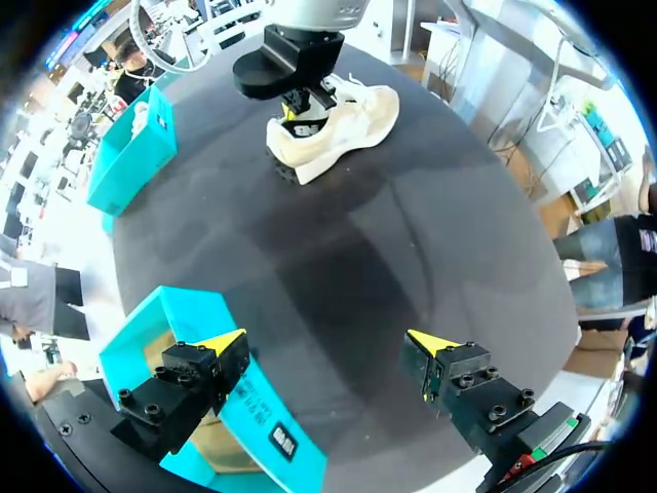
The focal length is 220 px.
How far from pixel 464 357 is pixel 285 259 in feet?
1.01

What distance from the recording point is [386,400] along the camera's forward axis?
280mm

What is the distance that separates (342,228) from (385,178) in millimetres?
122

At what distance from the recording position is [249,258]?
0.35 m

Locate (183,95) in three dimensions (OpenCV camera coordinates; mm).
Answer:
(-548, -598, 528)

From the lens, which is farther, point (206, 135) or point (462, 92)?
point (462, 92)

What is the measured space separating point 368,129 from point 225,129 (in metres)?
0.35

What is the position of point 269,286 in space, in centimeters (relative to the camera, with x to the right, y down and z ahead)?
(-9.2, 5.6, 33.9)

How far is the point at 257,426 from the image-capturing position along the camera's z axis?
0.20 metres

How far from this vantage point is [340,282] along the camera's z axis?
1.080ft

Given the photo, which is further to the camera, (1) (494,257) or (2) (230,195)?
(2) (230,195)

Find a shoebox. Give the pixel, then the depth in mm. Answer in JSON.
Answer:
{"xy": [153, 308], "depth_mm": 225}

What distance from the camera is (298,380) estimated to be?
30.1cm

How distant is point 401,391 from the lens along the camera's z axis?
0.28 metres

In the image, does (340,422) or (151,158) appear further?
(151,158)

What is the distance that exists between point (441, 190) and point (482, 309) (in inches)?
8.83

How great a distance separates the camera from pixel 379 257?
331mm

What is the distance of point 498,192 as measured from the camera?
0.33 m
